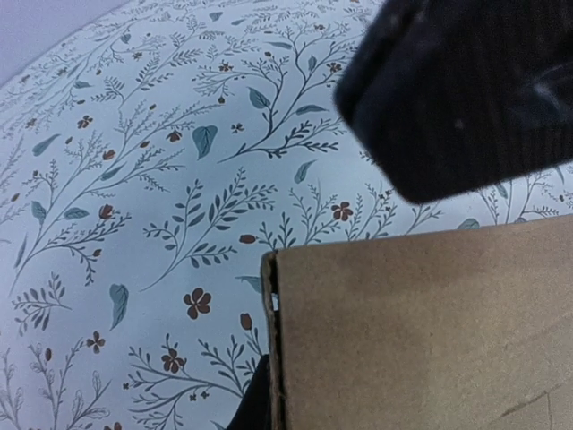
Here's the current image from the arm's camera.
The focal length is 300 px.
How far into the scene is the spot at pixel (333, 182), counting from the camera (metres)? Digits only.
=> 0.204
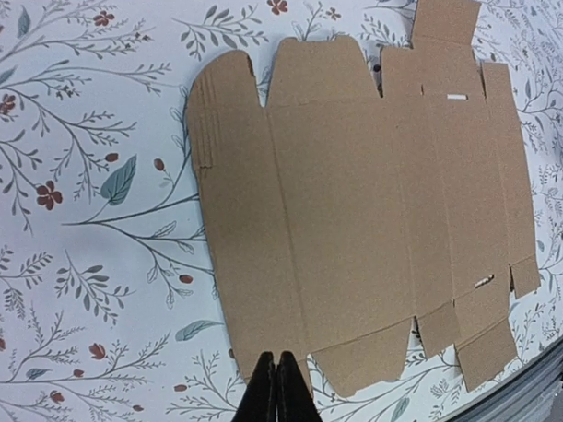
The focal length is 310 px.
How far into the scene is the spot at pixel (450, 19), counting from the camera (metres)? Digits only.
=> 0.230
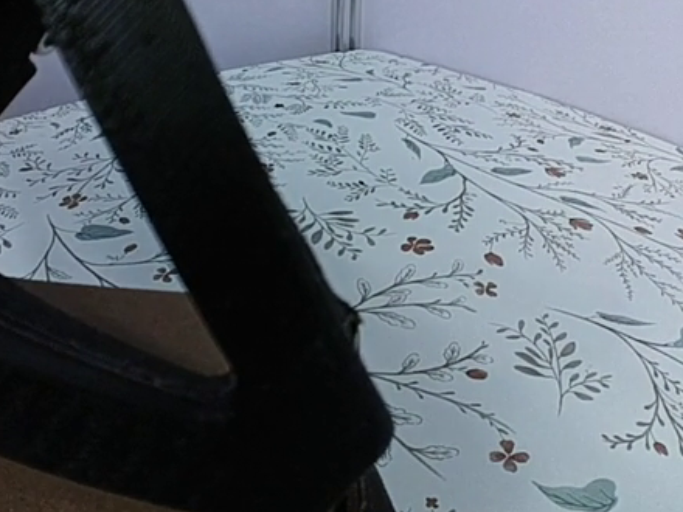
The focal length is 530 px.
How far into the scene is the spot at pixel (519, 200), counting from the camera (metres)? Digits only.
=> 0.312
